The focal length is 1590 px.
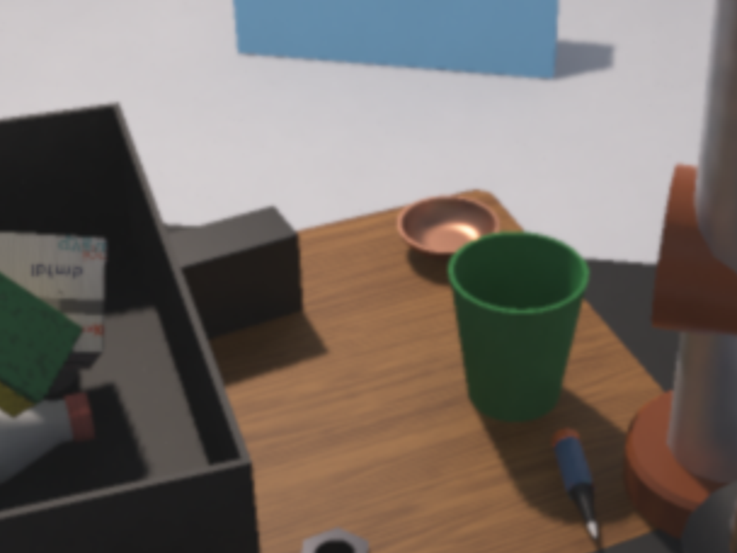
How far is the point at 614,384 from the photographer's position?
1100 mm

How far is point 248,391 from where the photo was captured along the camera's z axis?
110.4 centimetres

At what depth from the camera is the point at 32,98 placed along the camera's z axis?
2.642 metres

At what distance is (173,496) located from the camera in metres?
0.866

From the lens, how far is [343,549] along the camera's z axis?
37.89 inches

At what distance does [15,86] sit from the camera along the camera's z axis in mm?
2673

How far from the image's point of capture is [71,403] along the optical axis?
102.4 centimetres

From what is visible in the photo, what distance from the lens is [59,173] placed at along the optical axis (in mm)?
1195

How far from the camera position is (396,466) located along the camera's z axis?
1038 mm
